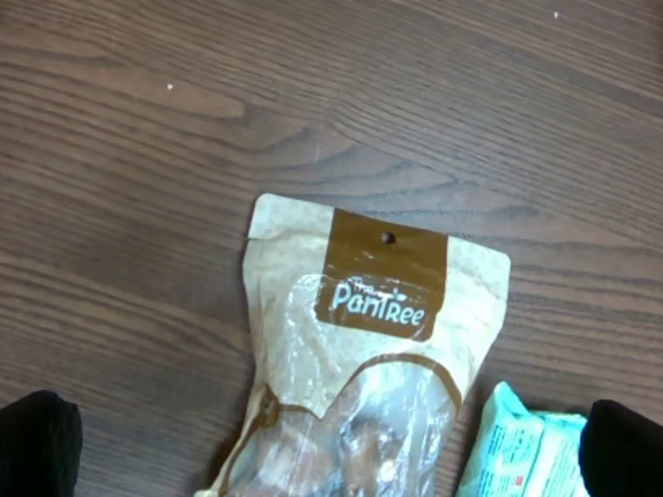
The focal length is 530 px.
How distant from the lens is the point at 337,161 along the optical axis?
0.310 meters

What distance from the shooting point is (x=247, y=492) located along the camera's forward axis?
0.896 feet

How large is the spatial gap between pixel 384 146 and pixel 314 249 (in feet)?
0.255

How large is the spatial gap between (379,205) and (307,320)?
0.083 m

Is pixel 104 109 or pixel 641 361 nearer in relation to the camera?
pixel 104 109

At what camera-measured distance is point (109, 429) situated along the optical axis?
0.963 ft

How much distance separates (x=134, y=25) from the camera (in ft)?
0.973

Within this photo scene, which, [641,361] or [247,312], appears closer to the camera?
[247,312]

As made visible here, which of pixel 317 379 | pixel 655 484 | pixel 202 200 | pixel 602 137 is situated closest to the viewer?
pixel 655 484

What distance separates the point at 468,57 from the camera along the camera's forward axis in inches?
12.59

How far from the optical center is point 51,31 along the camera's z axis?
0.955ft

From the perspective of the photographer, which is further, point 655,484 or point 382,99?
point 382,99

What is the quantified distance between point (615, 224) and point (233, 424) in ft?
0.857

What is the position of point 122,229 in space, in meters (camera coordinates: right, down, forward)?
(-0.118, -0.011, 0.295)

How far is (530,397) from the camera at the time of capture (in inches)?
12.69

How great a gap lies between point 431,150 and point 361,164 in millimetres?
44

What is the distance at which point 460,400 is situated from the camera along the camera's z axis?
299 millimetres

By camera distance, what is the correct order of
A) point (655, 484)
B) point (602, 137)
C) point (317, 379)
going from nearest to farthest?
point (655, 484) → point (317, 379) → point (602, 137)

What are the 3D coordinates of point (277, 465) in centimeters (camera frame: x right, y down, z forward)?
(-2.8, 11.1, 27.3)

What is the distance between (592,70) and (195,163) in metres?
0.251

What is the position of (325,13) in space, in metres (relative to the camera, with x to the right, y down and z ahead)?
(-0.003, -0.140, 0.310)

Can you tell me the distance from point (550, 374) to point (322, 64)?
232 millimetres

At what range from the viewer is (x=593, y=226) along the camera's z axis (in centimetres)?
32.8
